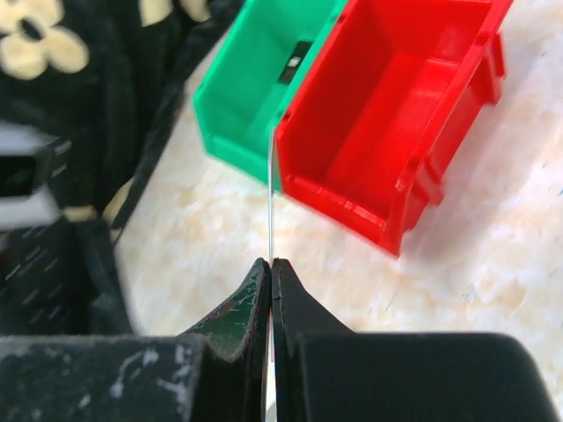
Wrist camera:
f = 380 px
Compare the depth of pixel (410, 120) and pixel (525, 175); which is closer to the camera? Use a full sentence.
When pixel (410, 120) and pixel (525, 175) are compared by distance to the camera, the closer is pixel (525, 175).
Please tell me the depth of pixel (482, 235) as seen from the camera. Use a full sentence.
The estimated depth of pixel (482, 235) from the camera is 10.8 in.
What's the distance between pixel (525, 175) and pixel (243, 185)? Tell me briefly.
Between pixel (525, 175) and pixel (243, 185), the distance is 10.3 in.
Estimate, in the real 3D scene, the distance from pixel (347, 310) to pixel (410, 120). Tell me briefly.
The distance separating pixel (347, 310) and pixel (410, 120) is roughly 6.7 in.
Does pixel (450, 219) or pixel (202, 171) sit farther from the camera? Use a full sentence.
In terms of distance to the camera, between pixel (450, 219) and pixel (202, 171) the larger belongs to pixel (202, 171).
